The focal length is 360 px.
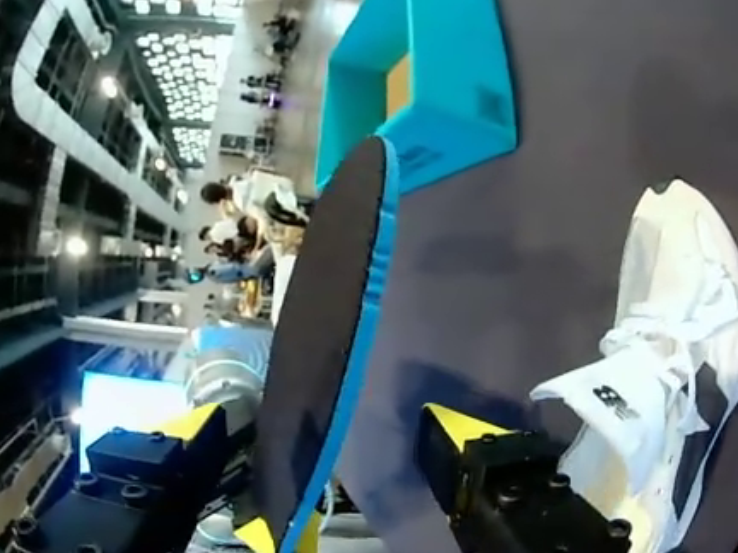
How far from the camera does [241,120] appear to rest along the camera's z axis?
650.7 centimetres

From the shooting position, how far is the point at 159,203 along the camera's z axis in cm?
683.0

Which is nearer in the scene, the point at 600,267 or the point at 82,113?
the point at 600,267

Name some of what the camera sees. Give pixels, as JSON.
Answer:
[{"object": "shoe", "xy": [660, 352]}, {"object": "insole", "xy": [327, 320]}]

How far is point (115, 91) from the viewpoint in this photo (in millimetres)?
5344

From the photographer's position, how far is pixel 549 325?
31.7 cm

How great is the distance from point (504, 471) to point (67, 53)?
7342 mm

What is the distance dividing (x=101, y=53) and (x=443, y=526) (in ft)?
26.787

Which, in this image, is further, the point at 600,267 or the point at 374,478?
the point at 374,478

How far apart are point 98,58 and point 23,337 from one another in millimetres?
5397

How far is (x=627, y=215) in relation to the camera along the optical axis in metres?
0.240

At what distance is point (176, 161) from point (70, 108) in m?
2.829

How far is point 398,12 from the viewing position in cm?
48.3

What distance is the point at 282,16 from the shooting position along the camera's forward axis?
5484mm

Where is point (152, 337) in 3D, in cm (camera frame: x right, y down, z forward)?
(-387.6, 111.7, 559.3)

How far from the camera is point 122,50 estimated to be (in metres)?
5.110

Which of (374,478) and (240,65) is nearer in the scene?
(374,478)

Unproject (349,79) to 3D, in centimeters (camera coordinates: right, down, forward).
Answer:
(-3.1, -40.9, 66.6)
